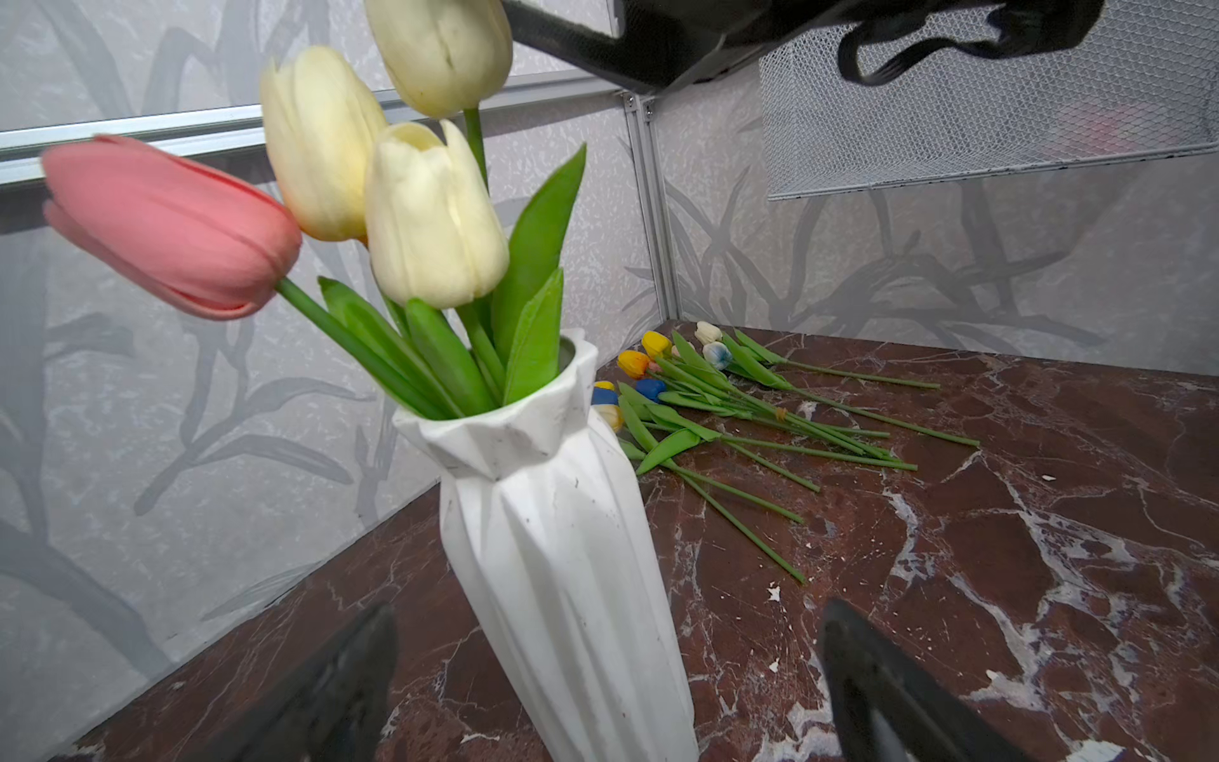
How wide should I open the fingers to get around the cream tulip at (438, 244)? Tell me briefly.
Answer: I'd put it at 3.1 cm.
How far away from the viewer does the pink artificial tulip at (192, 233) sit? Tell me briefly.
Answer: Roughly 10.0 cm from the viewpoint.
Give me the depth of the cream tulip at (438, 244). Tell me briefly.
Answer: It's 10.7 cm away.
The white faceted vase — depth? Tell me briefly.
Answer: The depth is 14.0 cm.
